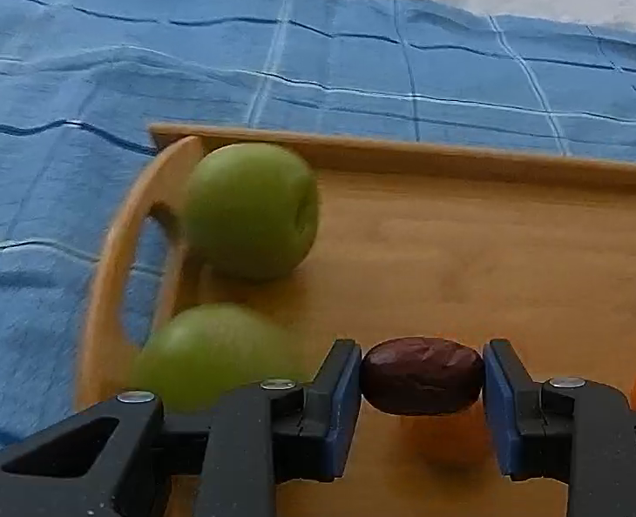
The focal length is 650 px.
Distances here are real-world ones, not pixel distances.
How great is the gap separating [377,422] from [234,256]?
3.49 inches

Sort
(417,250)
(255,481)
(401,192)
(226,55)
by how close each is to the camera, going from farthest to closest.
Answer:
1. (226,55)
2. (401,192)
3. (417,250)
4. (255,481)

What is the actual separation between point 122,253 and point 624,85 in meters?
0.480

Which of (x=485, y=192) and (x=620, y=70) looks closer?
(x=485, y=192)

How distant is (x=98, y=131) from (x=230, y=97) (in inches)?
3.62

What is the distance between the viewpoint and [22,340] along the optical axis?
251mm

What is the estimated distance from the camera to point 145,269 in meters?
0.295

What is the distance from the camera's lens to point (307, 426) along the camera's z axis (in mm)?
103

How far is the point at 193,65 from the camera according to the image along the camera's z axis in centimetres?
43.9

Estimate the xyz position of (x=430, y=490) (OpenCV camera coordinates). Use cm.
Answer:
(3.7, 8.2, 21.7)

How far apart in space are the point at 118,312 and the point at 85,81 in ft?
0.794

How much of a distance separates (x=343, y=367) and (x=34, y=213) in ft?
0.786

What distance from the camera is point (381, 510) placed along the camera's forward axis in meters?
0.210

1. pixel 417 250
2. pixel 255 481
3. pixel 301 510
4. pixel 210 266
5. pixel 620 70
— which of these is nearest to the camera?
pixel 255 481

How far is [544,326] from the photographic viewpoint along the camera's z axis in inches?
11.14

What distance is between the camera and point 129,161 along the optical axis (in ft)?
1.183

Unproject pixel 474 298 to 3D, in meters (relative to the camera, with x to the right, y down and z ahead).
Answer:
(0.072, 0.019, 0.294)

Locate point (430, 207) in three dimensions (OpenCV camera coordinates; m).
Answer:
(0.060, -0.027, 0.346)

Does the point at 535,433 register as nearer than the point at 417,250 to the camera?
Yes

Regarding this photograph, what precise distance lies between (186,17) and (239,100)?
0.166 meters

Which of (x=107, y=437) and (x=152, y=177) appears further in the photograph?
(x=152, y=177)

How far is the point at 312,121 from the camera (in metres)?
0.418

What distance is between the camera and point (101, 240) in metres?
0.303
